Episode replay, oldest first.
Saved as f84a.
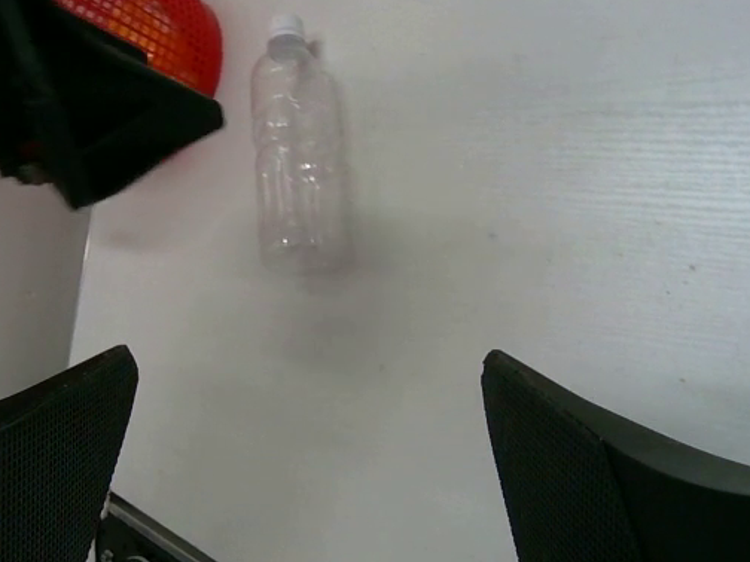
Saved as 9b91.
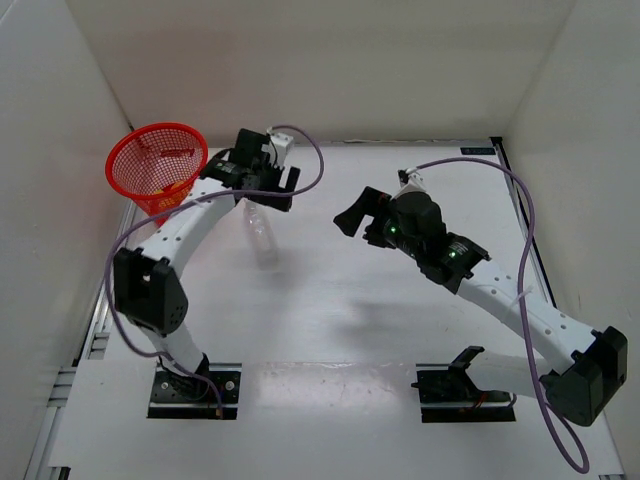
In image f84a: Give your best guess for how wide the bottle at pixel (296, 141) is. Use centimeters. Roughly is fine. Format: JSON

{"estimate_cm": 8}

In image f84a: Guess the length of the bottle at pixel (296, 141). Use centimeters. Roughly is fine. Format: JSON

{"estimate_cm": 21}

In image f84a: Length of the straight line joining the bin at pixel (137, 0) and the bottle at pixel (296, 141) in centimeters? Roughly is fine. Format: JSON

{"estimate_cm": 19}

